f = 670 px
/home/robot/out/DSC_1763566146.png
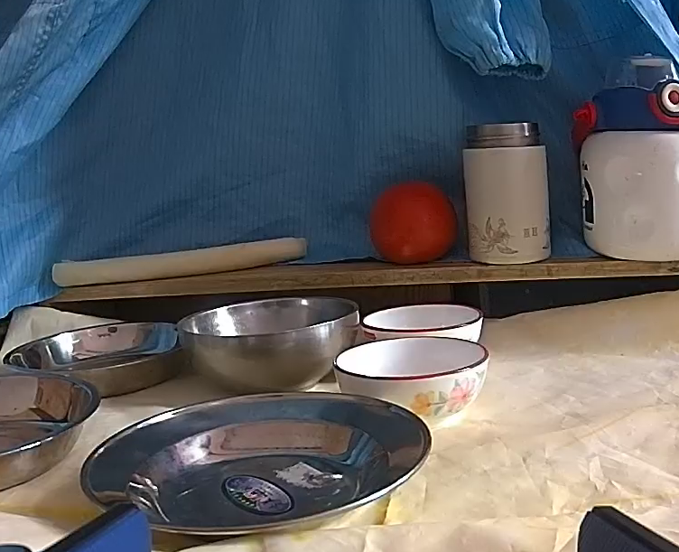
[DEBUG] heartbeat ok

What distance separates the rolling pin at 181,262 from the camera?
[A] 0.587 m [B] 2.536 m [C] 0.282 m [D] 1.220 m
[A] 0.587 m
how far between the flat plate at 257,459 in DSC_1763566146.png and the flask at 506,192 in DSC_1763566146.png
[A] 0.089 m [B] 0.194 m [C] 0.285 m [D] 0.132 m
[C] 0.285 m
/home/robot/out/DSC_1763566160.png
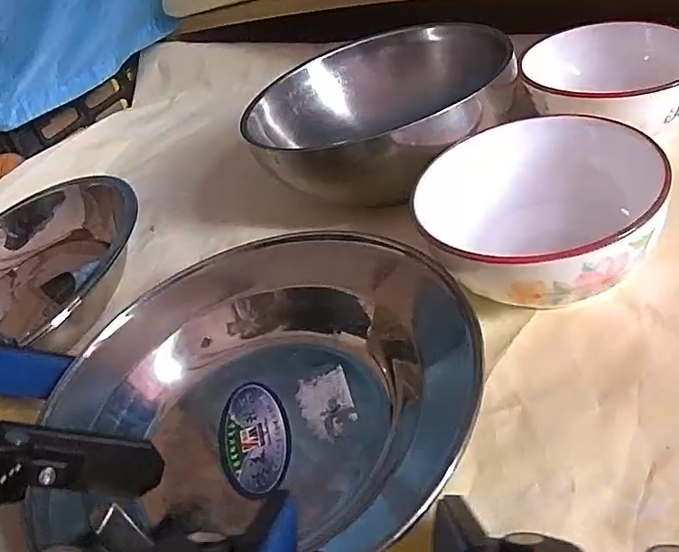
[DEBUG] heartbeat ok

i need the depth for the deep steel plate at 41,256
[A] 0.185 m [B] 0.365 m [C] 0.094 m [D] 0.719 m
[B] 0.365 m
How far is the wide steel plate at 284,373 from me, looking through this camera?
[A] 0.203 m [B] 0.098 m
[A] 0.203 m
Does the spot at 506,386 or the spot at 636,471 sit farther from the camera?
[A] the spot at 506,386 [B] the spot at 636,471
[A] the spot at 506,386
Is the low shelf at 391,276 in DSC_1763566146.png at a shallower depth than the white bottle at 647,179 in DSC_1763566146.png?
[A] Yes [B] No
[B] No
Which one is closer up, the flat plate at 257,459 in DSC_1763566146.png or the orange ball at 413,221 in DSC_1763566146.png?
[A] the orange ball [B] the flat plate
[B] the flat plate
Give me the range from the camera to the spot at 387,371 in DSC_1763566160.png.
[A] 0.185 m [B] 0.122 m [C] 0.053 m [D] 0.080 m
[A] 0.185 m
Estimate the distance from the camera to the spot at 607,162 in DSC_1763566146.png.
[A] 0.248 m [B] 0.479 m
[B] 0.479 m
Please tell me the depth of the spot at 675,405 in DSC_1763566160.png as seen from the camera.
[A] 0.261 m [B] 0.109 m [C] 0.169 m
[C] 0.169 m
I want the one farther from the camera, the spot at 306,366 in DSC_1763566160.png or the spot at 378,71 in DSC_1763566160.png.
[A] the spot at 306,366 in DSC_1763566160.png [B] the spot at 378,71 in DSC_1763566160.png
[B] the spot at 378,71 in DSC_1763566160.png
